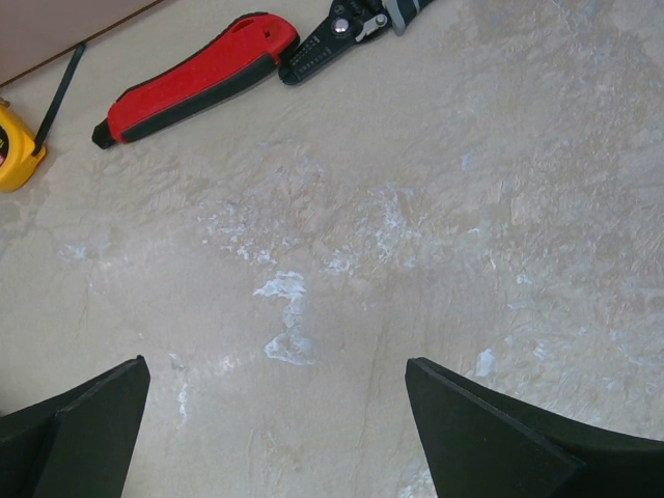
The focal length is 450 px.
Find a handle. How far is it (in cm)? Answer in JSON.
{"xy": [241, 57], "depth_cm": 28.7}
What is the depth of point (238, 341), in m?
0.29
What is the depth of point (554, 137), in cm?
25.6
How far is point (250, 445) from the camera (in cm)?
28.2
